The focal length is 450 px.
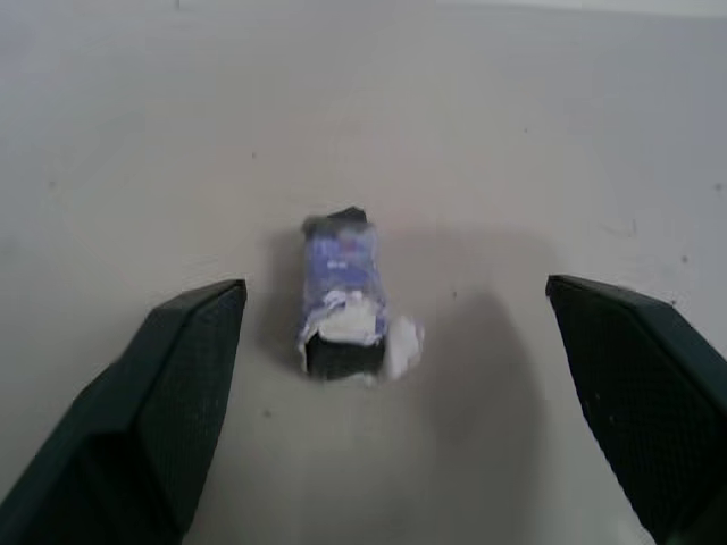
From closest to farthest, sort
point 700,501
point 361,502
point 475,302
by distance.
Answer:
1. point 700,501
2. point 361,502
3. point 475,302

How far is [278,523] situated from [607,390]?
0.062 m

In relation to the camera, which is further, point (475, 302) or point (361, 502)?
point (475, 302)

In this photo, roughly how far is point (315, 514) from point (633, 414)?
0.056 meters

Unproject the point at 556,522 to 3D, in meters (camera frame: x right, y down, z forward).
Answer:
(0.036, 0.045, 0.080)

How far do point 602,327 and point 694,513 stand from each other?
2.9cm

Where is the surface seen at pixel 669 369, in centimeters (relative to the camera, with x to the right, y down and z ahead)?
(4.3, 1.3, 6.1)

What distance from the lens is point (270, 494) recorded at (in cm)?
8.1

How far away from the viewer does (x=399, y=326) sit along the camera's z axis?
9.8 centimetres

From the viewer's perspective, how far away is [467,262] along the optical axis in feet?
0.383

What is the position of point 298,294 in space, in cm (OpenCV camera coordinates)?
(-1.4, 0.5, 10.9)

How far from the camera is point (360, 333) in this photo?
90mm

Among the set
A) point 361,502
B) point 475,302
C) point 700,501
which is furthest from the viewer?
point 475,302

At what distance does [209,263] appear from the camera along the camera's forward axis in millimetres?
110

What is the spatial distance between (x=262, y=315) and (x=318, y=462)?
0.116ft

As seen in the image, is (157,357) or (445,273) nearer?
(157,357)

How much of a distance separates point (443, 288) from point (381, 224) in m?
0.025

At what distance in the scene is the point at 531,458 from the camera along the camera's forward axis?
88mm

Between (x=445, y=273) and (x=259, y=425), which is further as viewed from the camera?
(x=445, y=273)

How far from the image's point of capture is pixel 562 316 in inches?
3.55

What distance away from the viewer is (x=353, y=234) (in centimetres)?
10.4

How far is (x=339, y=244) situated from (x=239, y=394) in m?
0.038

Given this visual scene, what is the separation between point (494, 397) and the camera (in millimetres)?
96
